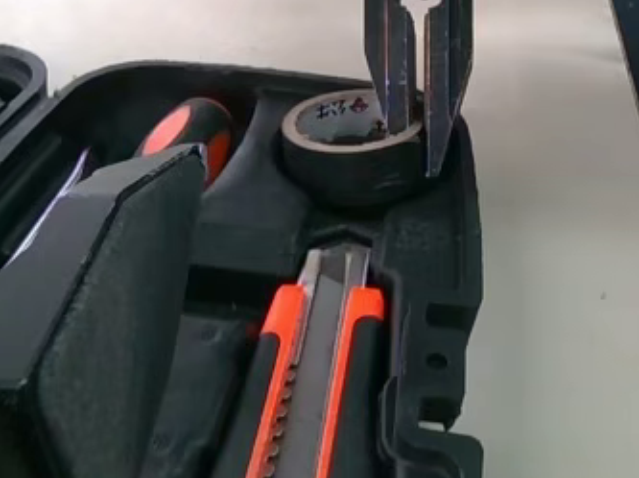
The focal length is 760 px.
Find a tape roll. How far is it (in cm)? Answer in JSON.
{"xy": [342, 158], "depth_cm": 22.2}
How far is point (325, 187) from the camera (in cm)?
22.5
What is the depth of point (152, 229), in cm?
8.3
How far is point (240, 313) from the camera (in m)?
0.20
